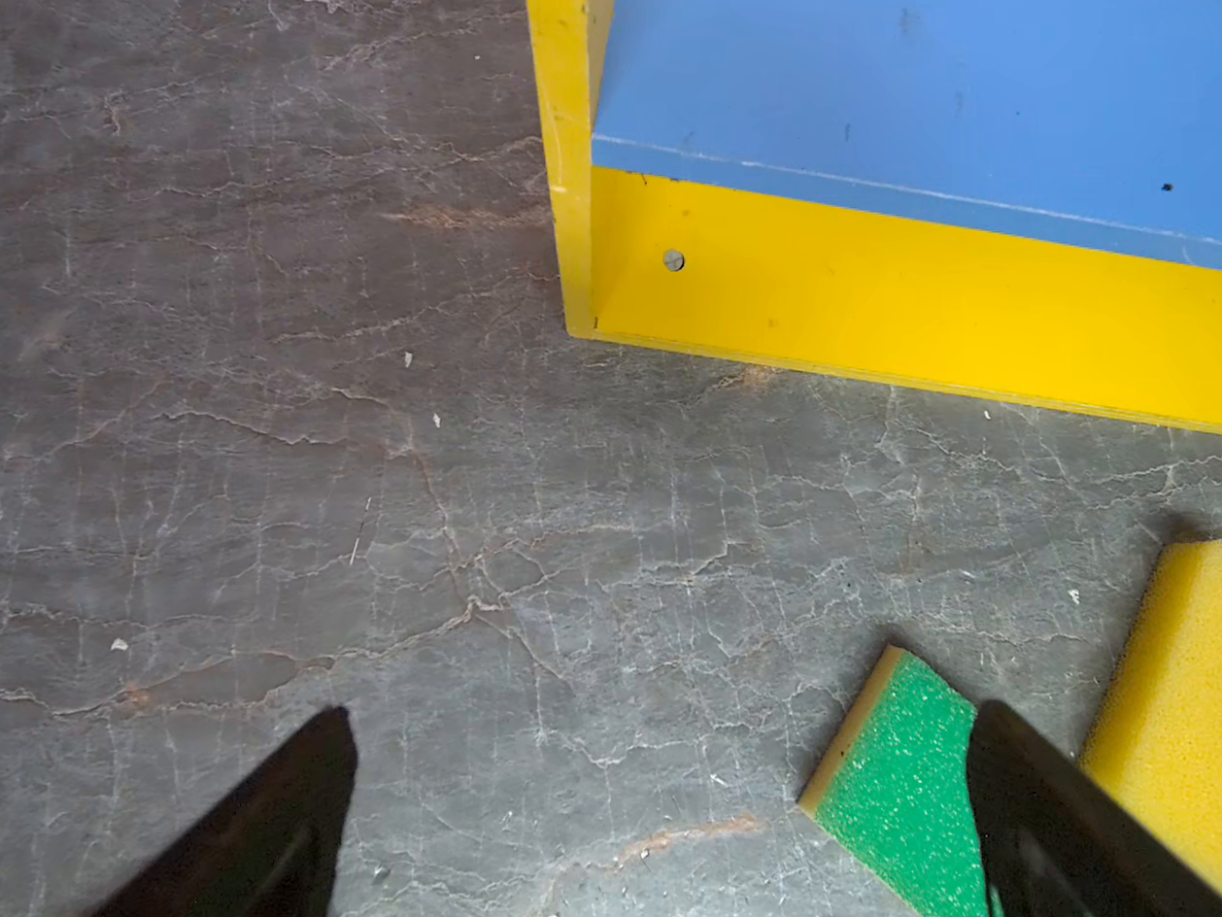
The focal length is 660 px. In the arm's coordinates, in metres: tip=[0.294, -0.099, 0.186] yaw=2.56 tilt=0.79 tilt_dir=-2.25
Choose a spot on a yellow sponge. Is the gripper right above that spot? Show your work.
Yellow sponge: at (1221, 719)
Where the gripper would land: (616, 648)
Offset right in the picture ≈ 0.232 m
Offset up in the picture ≈ -0.025 m
Picture right, in the arm's axes = (cos(yaw), sin(yaw)) = (cos(2.56), sin(2.56)) = (-0.836, 0.549)
Picture up, in the arm's axes = (-sin(yaw), cos(yaw)) = (-0.549, -0.836)
Move = offset right × picture right + offset up × picture up = 0.232 × (-0.836, 0.549) + (-0.025) × (-0.549, -0.836) = (-0.180, 0.148) m
Target = tip + move = (0.294, -0.099) + (-0.180, 0.148) = (0.114, 0.049) m
Length of the move = √((-0.180)² + 0.148²) = 0.233 m
Lined up (within 0.02 m)? 0.233 ≥ 0.02, so no
